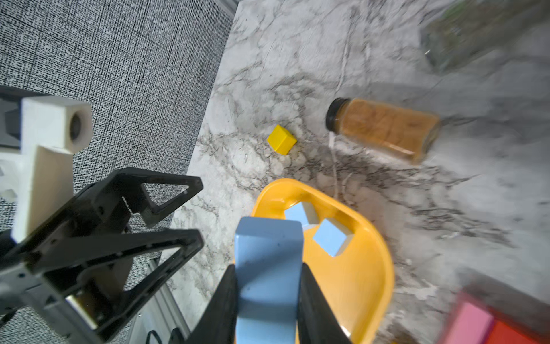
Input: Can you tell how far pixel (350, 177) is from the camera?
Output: 25cm.
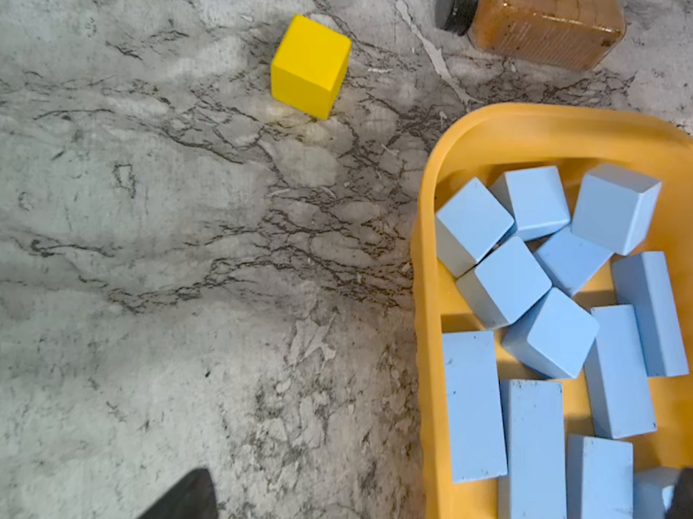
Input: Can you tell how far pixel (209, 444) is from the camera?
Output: 22cm.
